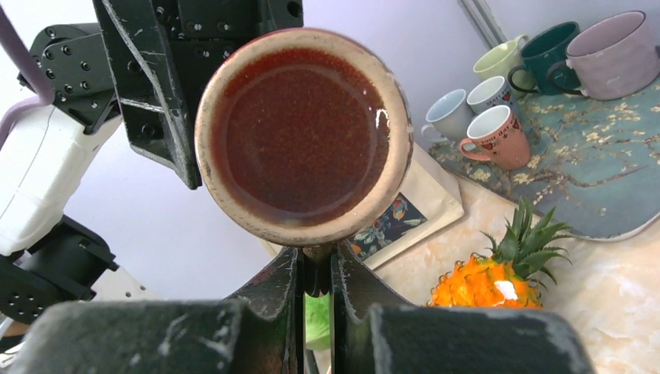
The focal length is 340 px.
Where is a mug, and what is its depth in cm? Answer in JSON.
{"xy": [612, 58], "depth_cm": 44.1}
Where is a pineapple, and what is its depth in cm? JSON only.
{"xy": [491, 280], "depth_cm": 32.8}
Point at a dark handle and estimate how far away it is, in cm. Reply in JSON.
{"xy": [559, 65], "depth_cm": 53.5}
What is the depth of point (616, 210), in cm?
37.2
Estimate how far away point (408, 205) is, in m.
0.55
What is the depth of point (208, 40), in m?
0.17
